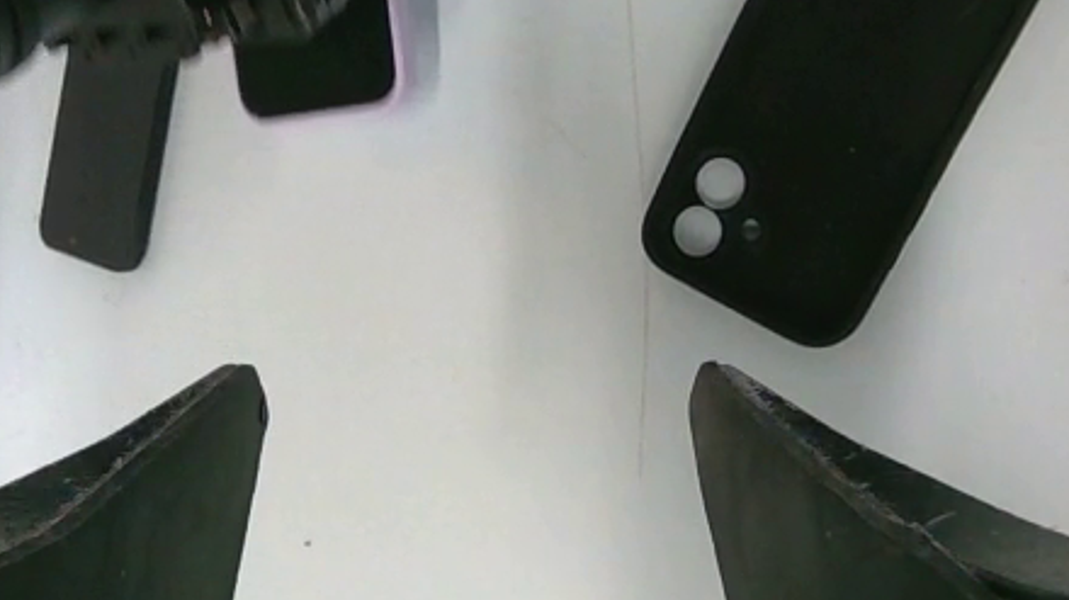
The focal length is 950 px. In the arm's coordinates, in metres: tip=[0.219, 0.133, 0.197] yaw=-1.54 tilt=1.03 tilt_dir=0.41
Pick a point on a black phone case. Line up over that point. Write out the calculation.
Black phone case: pixel (873, 76)
Spot straight below the gripper: (766, 326)
Gap right in the image ≈ 0.034 m
Gap up in the image ≈ 0.076 m
Image right, in the arm's axes = (cos(yaw), sin(yaw)) = (cos(-1.54), sin(-1.54)) = (0.031, -1.000)
Image up, in the arm's axes = (-sin(yaw), cos(yaw)) = (1.000, 0.031)
Move = gap right × image right + gap up × image up = 0.034 × (0.031, -1.000) + 0.076 × (1.000, 0.031) = (0.077, -0.032) m
Target = tip + move = (0.219, 0.133) + (0.077, -0.032) = (0.296, 0.101) m
Length of the move = √(0.077² + (-0.032)²) = 0.083 m
Already lined up (within 0.02 m)? 0.083 ≥ 0.02, so no
